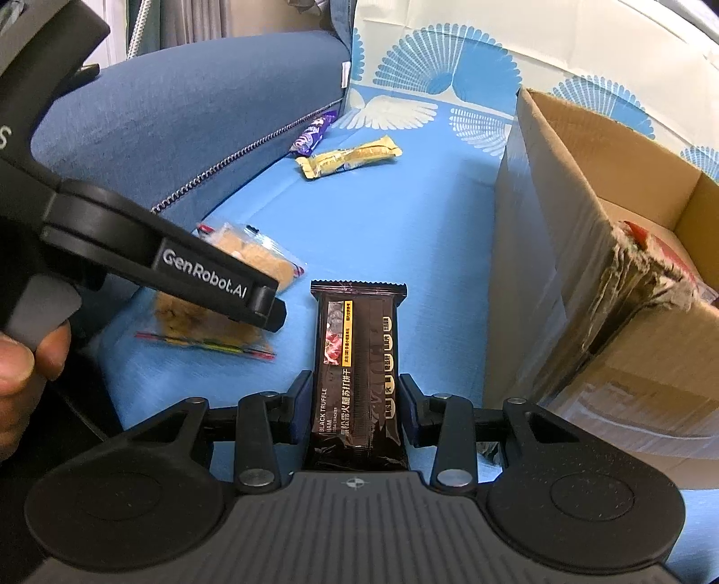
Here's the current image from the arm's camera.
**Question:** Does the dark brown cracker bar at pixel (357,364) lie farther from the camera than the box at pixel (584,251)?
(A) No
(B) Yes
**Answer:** B

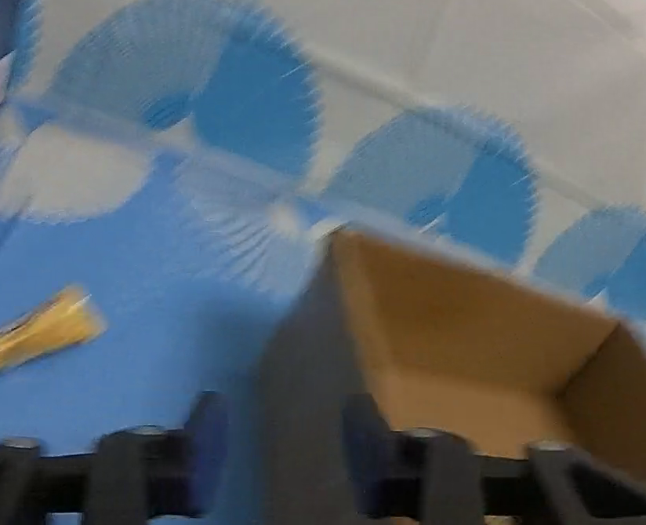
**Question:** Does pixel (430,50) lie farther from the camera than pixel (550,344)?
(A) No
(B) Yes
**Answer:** B

